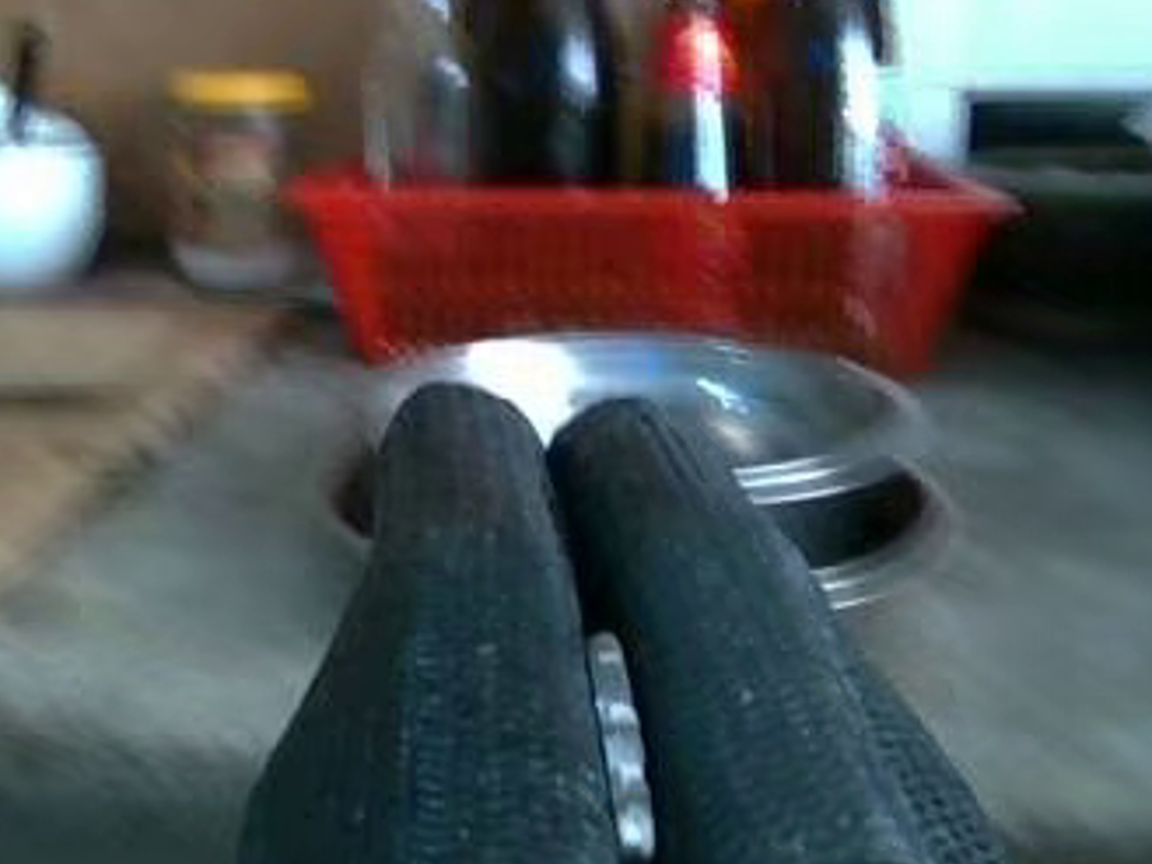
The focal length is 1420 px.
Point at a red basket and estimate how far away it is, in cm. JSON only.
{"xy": [435, 264], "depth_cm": 62.4}
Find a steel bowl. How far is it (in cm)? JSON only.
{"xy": [803, 421], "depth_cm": 43.0}
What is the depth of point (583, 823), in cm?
5.8
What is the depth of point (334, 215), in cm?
61.6
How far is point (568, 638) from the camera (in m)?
0.07
